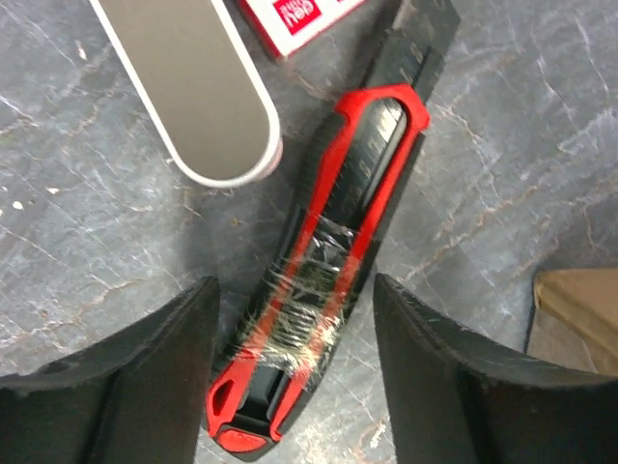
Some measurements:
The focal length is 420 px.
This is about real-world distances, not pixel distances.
Pixel x=373, y=343 lies at a distance from pixel x=408, y=70 of about 9.9 centimetres.
The estimated depth of pixel x=405, y=275 from the camera is 15.5 centimetres.
Pixel x=84, y=109 is at a depth of 13.0 centimetres.
Checking pixel x=408, y=70 against pixel x=298, y=404, the one with less depth is pixel x=408, y=70.
The camera depth at pixel x=579, y=45 is 13.4 centimetres.
The photo places pixel x=579, y=101 at a depth of 13.9 centimetres.
